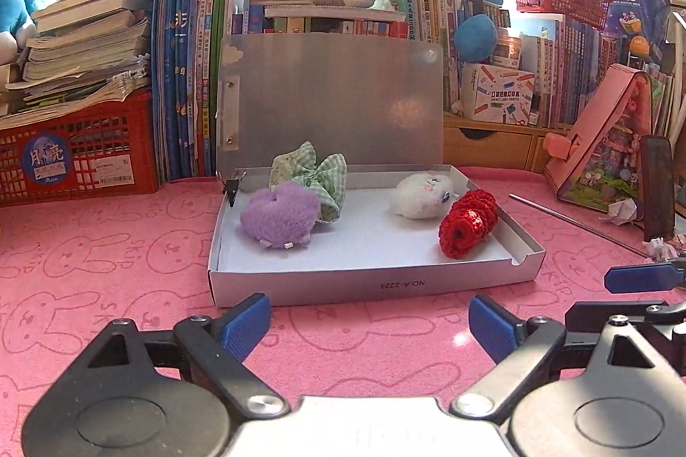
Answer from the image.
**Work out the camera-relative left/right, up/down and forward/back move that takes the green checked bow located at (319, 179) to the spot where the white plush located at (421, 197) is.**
114 mm to the right, 21 mm down, 10 mm back

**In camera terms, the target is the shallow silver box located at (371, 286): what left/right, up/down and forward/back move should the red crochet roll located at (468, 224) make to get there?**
91 mm to the left, 46 mm down, 54 mm back

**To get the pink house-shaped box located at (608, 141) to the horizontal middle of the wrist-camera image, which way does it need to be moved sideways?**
Left

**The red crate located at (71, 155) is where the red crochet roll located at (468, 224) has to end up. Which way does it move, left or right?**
Left

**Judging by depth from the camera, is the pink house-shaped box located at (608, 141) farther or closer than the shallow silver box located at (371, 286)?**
Farther

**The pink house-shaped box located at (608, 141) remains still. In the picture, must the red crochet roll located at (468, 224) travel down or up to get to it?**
Up

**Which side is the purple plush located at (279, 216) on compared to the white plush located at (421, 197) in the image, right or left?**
Left

